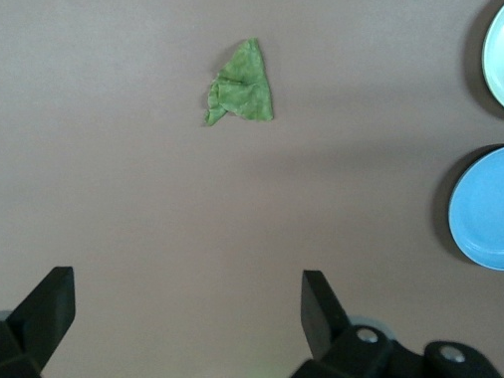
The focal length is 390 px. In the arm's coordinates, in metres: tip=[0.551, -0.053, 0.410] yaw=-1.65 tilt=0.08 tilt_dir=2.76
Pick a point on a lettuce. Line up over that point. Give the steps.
Lettuce: at (241, 84)
Spot straight below the gripper: (213, 140)
Offset right in the image ≈ 0.042 m
Offset up in the image ≈ 0.082 m
Image right, in the arm's axes = (cos(yaw), sin(yaw)) = (cos(-1.65), sin(-1.65)) = (-0.079, -0.997)
Image up, in the arm's axes = (-sin(yaw), cos(yaw)) = (0.997, -0.079)
Move = offset right * image right + offset up * image up = 0.042 * (-0.079, -0.997) + 0.082 * (0.997, -0.079) = (0.078, -0.048) m
Target = tip + move = (0.551, -0.053) + (0.078, -0.048) = (0.629, -0.101) m
Length of the move = sqrt(0.078^2 + (-0.048)^2) = 0.092 m
Lined up before the move (within 0.02 m)? 0.092 >= 0.02, so no
